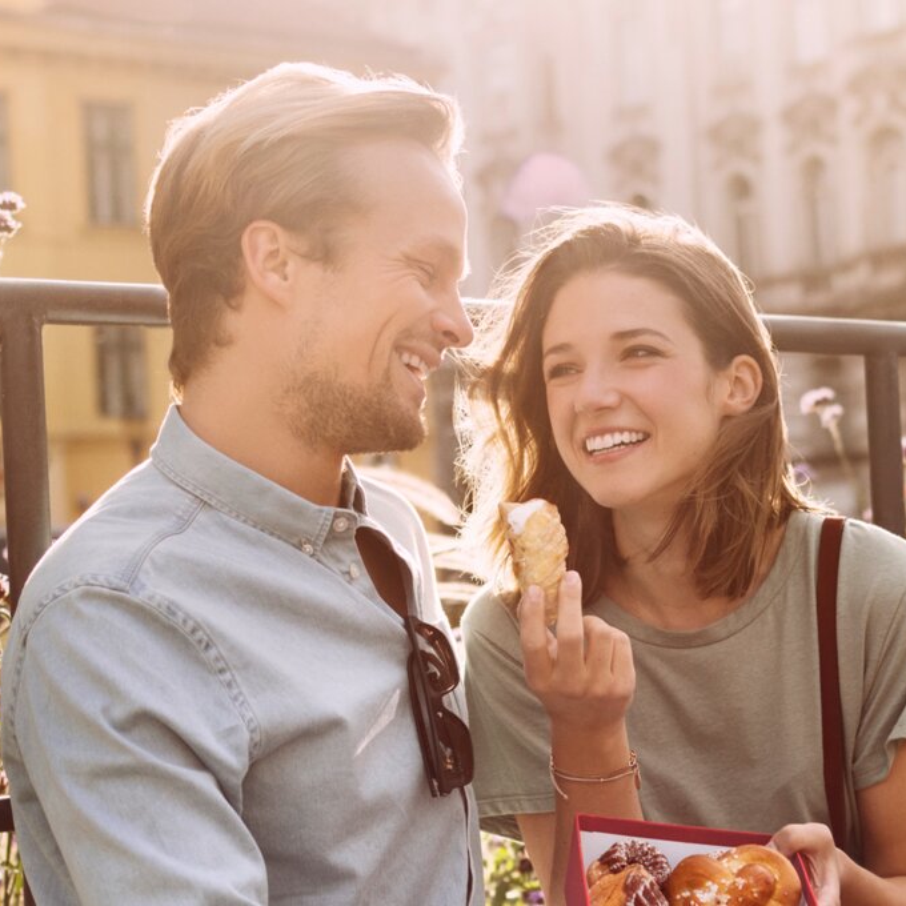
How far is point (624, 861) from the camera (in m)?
1.925
